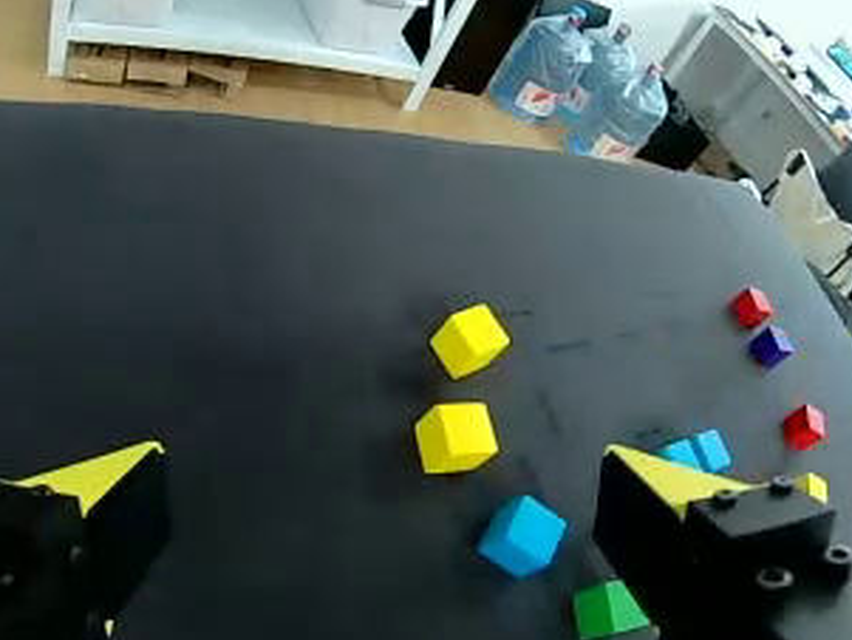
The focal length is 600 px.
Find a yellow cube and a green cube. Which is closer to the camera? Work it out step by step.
Yellow cube: pixel (457, 443), depth ≈ 29.1 cm
Green cube: pixel (609, 613), depth ≈ 25.1 cm
Depths: 25.1 < 29.1
Answer: green cube
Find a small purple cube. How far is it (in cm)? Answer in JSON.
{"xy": [771, 349], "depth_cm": 49.7}
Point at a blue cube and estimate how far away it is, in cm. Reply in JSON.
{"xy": [519, 542], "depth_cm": 26.4}
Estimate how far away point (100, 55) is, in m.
1.427
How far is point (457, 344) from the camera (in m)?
0.348
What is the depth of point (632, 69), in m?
1.960
